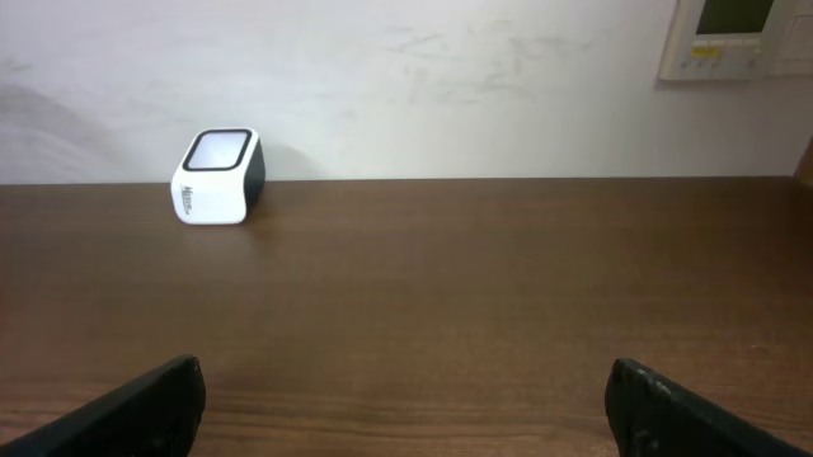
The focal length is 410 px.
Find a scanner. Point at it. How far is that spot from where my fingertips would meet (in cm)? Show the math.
Where the fingertips would meet: at (401, 378), depth ≈ 9.5 cm
Scanner: at (219, 177), depth ≈ 49.6 cm
Forward = object depth − fingertip depth = 49.6 − 9.5 = 40.1 cm
Right of the fingertips ≈ -22.2 cm
Down from the fingertips ≈ -9.5 cm
Total distance = √(forward² + right² + down²) = √(40.1² + (-22.2)² + (-9.5)²) = 46.8 cm
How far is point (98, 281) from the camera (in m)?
0.42
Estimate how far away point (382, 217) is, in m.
0.53
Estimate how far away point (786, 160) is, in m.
0.61
